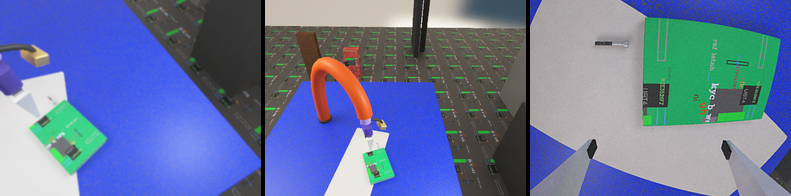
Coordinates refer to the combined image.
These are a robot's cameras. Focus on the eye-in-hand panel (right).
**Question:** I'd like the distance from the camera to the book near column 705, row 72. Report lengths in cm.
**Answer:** 18.9 centimeters

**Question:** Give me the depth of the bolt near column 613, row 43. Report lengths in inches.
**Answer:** 6.7 inches

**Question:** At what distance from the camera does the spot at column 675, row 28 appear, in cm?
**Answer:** 16.4 centimeters

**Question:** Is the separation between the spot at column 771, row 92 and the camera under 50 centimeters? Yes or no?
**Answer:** yes

